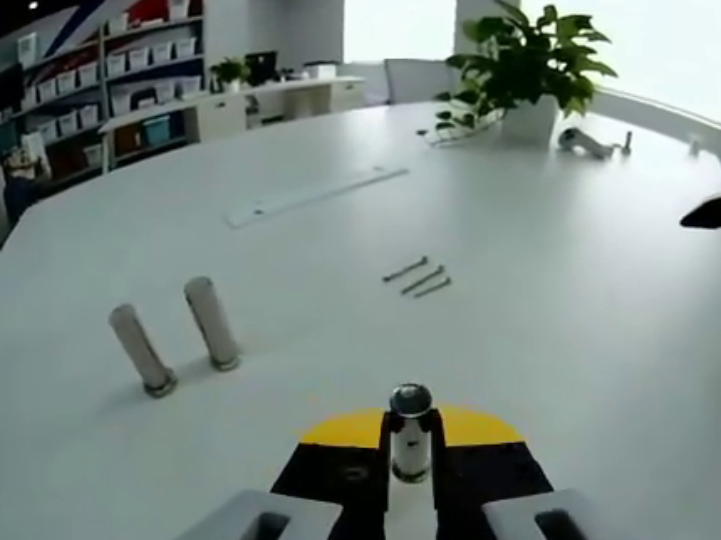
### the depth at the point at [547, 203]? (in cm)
44.5

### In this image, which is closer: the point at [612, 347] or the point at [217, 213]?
point at [612, 347]

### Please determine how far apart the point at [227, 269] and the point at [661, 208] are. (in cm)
66.1

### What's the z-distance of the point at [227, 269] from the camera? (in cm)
33.8

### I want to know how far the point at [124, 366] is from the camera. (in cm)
22.9

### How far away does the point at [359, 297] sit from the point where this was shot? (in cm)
29.5

